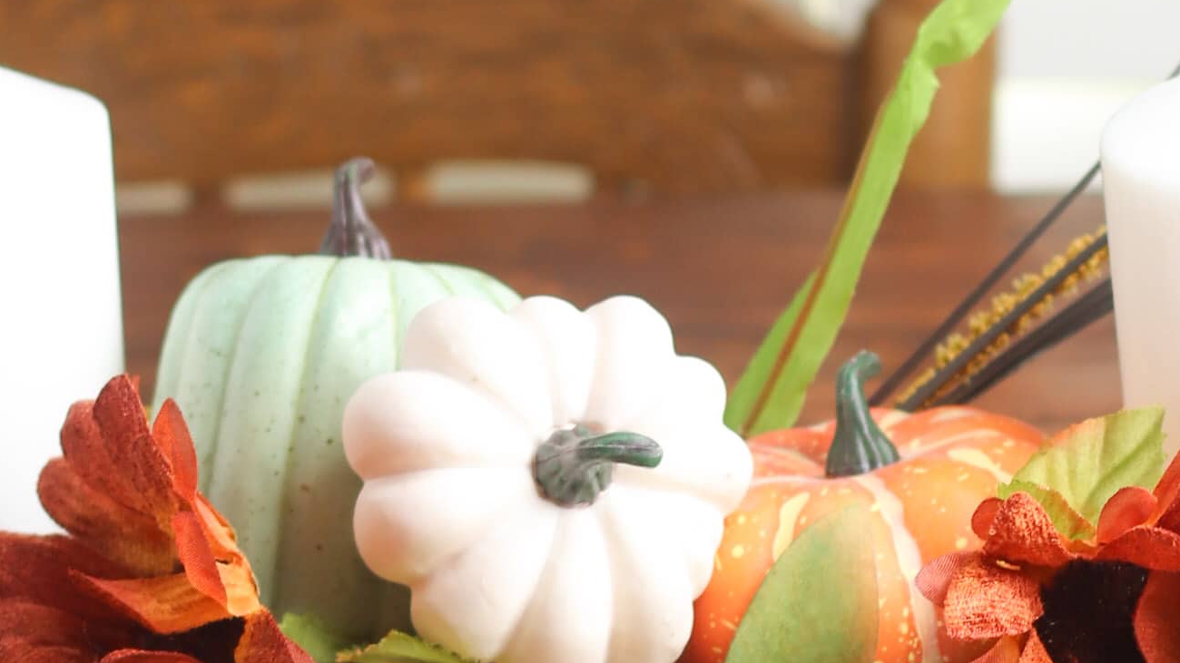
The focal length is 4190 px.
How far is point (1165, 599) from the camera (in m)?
0.740
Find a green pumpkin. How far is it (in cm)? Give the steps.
Pixel: (296, 400)
Edge pixels: (281, 613), (339, 165)
Span in the image = sqrt((339 - 281)^2 + (613 - 165)^2) = 452 px
Physical span: about 8.7 cm
Distance = focal length * physical span / span in the image = 4190 * 8.7 / 452 = 80.6 cm
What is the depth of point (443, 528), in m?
0.754
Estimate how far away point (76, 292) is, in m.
0.828
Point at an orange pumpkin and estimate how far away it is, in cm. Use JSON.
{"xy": [870, 482], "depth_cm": 80.2}
